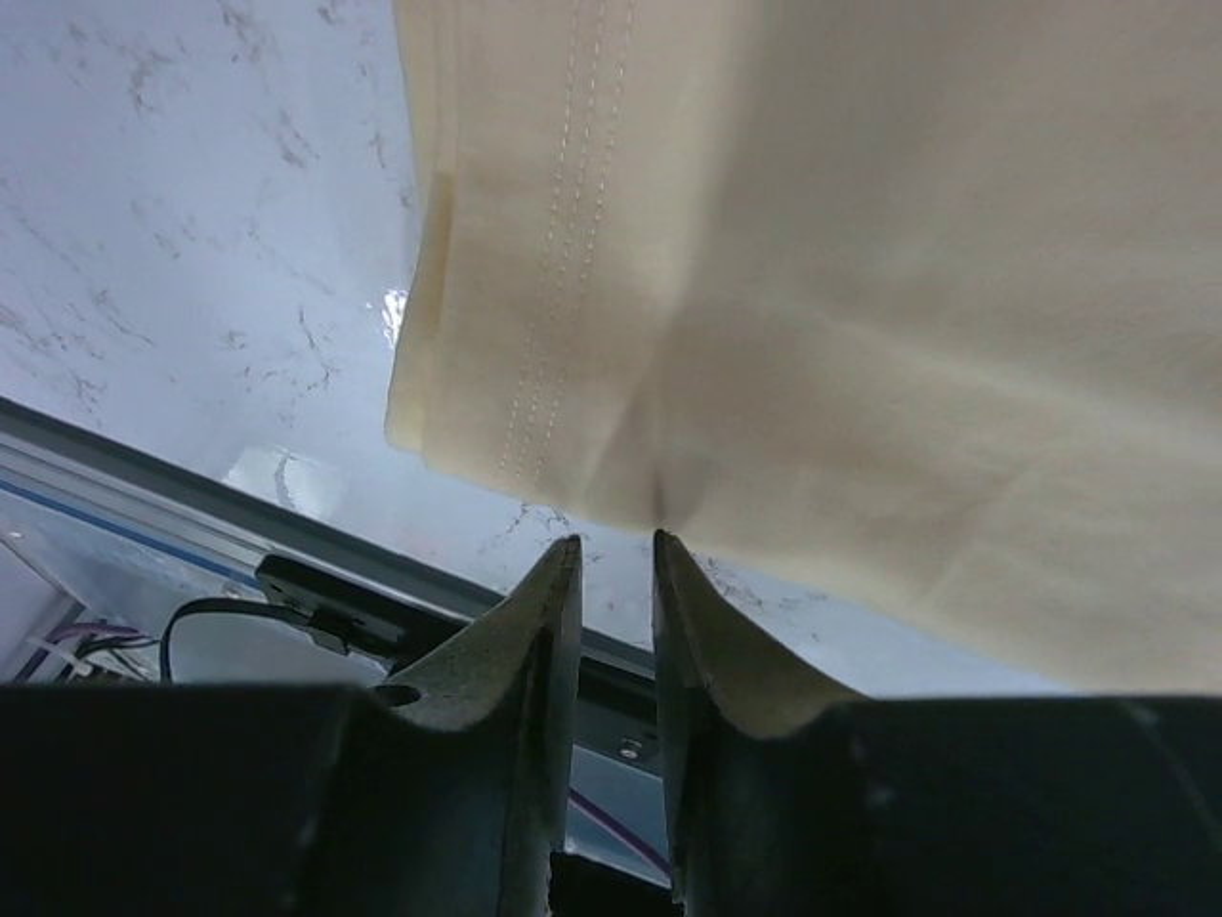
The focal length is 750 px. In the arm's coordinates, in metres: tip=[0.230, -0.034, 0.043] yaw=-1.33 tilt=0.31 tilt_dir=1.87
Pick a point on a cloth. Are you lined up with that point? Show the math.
Cloth: at (833, 291)
Spot straight below the gripper: (652, 452)
Error right in the picture ≈ 0.030 m
Error up in the picture ≈ 0.050 m
Picture right, in the arm's axes = (cos(yaw), sin(yaw)) = (cos(-1.33), sin(-1.33)) = (0.238, -0.971)
Picture up, in the arm's axes = (-sin(yaw), cos(yaw)) = (0.971, 0.238)
Move = error right × picture right + error up × picture up = 0.030 × (0.238, -0.971) + 0.050 × (0.971, 0.238) = (0.056, -0.017) m
New position = tip + move = (0.230, -0.034) + (0.056, -0.017) = (0.286, -0.051) m
Length of the move = √(0.056² + (-0.017)²) = 0.059 m
Lined up (within 0.02 m)? 0.059 ≥ 0.02, so no
